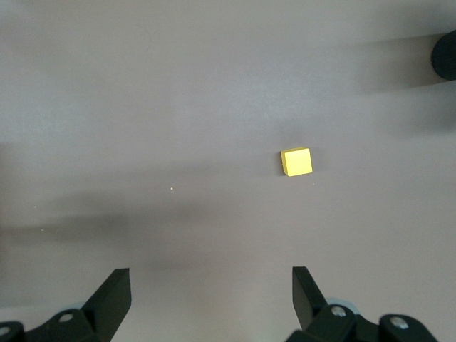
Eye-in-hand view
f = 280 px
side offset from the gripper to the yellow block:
5.8 inches to the right
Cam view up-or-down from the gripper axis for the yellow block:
Up
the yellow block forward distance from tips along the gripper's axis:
15.4 inches
